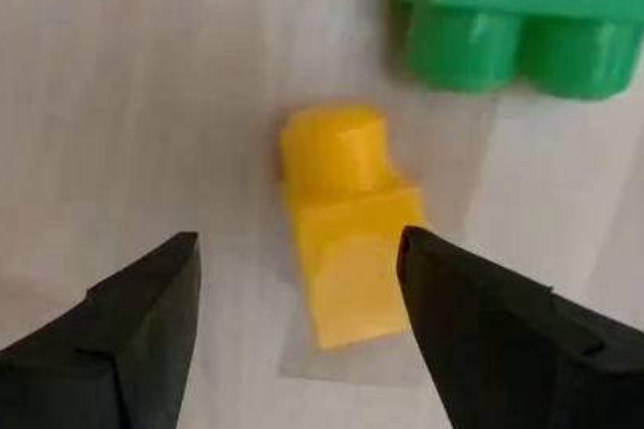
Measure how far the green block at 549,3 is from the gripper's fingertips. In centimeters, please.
8.3 centimeters
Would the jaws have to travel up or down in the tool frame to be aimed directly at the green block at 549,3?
up
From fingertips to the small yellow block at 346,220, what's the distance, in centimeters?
2.7 centimeters
